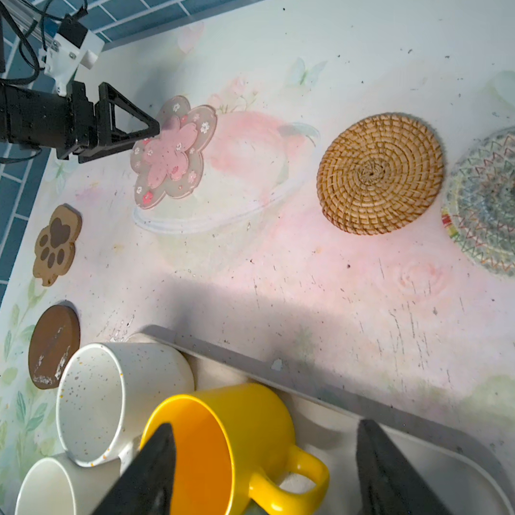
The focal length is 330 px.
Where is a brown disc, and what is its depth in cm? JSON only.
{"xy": [52, 345], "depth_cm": 46.8}
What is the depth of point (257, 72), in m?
0.40
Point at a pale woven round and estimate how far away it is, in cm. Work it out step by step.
Pixel: (381, 170)
Opposite edges: (368, 117), (391, 231)
Size in pixels = sqrt((391 - 368)^2 + (231 - 117)^2) = 116 px
True size ≈ 10.7 cm
Distance from the camera = focal length * true size / size in pixels = 330 * 10.7 / 116 = 30.4 cm
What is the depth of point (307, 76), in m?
0.36
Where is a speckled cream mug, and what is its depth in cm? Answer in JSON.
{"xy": [133, 365], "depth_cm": 27.5}
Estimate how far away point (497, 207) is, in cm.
24.2
